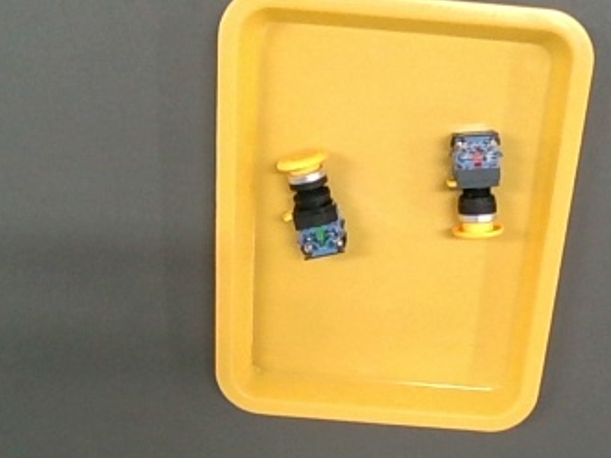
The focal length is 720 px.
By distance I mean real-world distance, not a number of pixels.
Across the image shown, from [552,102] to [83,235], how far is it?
0.383 meters

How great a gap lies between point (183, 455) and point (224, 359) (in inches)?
4.73

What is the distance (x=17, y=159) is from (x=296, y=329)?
0.259 metres

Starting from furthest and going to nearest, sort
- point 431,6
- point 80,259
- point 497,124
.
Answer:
point 80,259 → point 497,124 → point 431,6

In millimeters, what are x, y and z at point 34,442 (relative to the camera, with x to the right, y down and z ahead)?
(-244, 194, 654)

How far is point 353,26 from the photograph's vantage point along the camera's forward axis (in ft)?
1.735

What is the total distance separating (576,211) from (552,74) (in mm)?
108

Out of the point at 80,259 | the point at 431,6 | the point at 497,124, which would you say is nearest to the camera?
the point at 431,6

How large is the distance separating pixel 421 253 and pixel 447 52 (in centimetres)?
15.5

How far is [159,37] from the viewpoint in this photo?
1.809 feet

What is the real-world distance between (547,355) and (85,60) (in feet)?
1.426

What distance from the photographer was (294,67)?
1.782 ft

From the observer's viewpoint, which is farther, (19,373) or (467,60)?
(19,373)

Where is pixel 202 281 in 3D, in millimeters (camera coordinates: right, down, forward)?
(-84, 44, 597)

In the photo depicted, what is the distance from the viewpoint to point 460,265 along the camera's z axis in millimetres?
568

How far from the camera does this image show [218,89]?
52.6 cm

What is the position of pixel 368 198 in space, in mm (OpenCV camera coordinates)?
(50, -23, 563)

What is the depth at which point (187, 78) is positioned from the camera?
55.7cm

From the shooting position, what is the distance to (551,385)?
1.924 feet

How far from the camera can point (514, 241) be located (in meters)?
0.557

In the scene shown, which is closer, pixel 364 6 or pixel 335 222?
pixel 364 6

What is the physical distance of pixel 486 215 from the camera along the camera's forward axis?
524 millimetres

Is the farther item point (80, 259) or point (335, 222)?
point (80, 259)
